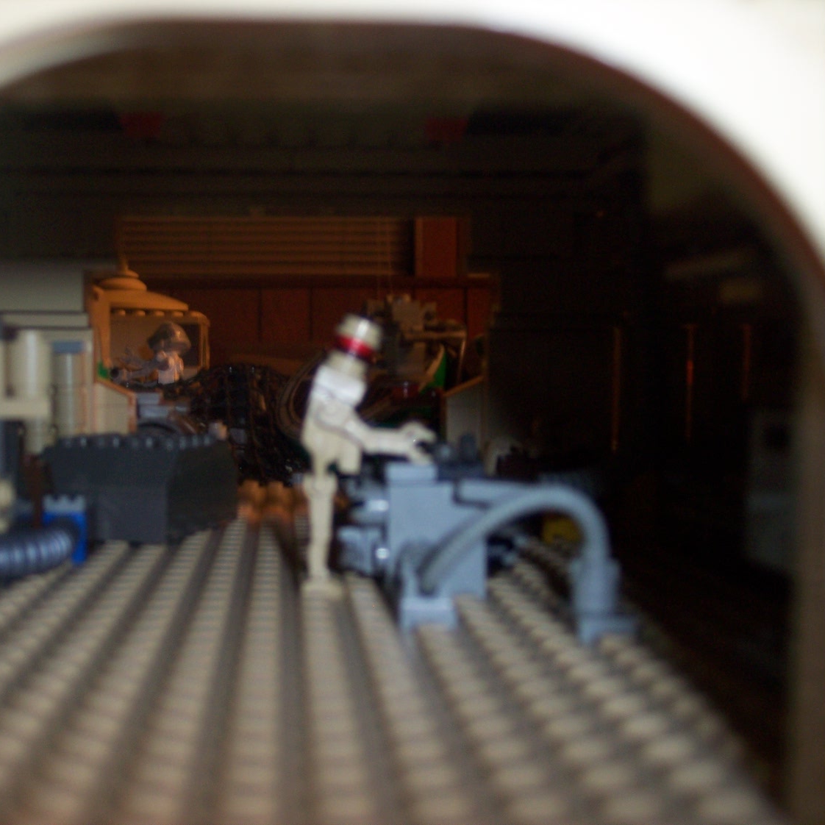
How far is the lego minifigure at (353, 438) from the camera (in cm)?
21.0
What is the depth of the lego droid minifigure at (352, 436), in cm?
21.0
